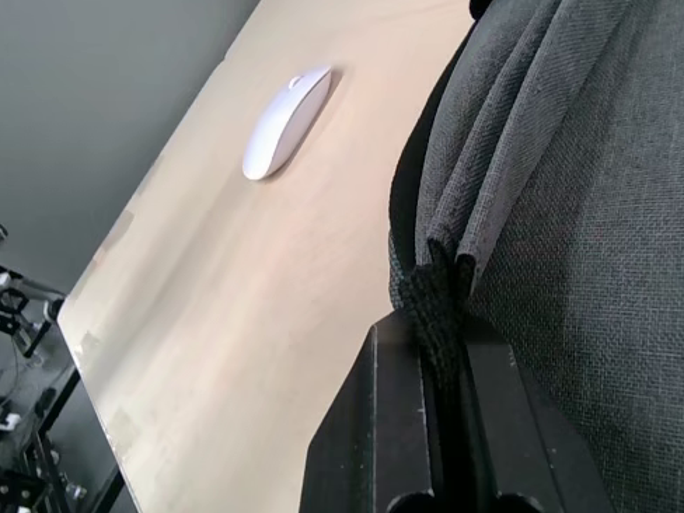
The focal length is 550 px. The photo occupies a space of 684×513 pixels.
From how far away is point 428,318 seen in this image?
75 mm

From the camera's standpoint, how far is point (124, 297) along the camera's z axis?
52.6cm

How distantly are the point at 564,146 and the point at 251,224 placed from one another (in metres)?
0.31

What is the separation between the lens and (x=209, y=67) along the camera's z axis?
2.477 feet

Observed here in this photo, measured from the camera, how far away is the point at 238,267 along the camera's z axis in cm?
38.5

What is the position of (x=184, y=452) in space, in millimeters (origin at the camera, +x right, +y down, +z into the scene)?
(-89, 111, 314)

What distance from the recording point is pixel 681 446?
77 millimetres

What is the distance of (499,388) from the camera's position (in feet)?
0.22

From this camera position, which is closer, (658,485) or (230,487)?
(658,485)

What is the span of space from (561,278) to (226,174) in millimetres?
424

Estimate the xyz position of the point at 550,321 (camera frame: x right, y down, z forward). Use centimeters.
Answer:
(3.8, 1.2, 9.8)

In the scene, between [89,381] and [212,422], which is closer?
[212,422]

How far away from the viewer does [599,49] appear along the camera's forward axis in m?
0.12

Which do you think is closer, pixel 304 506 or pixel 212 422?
pixel 304 506

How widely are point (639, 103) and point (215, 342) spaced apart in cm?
29.0

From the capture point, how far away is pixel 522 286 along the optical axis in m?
0.10

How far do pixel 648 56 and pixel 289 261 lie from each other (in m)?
0.24

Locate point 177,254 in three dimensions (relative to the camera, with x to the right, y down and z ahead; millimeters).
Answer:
(-141, -1, 484)

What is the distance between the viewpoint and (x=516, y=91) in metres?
0.11

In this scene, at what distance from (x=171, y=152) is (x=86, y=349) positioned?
0.843 ft

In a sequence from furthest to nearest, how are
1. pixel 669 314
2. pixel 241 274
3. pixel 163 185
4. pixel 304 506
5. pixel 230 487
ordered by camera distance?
1. pixel 163 185
2. pixel 241 274
3. pixel 230 487
4. pixel 669 314
5. pixel 304 506

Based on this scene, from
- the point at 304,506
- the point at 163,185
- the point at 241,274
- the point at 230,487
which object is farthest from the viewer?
the point at 163,185

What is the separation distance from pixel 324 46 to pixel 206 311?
245 mm
